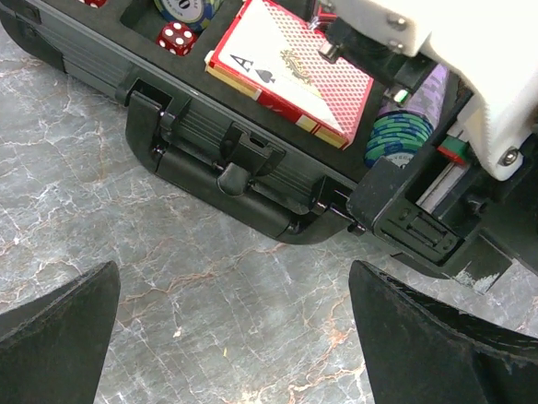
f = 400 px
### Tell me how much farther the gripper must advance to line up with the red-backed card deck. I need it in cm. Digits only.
13

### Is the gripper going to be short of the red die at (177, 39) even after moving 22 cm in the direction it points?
no

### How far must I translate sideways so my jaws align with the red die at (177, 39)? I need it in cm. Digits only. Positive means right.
-3

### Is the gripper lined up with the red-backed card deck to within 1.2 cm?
no

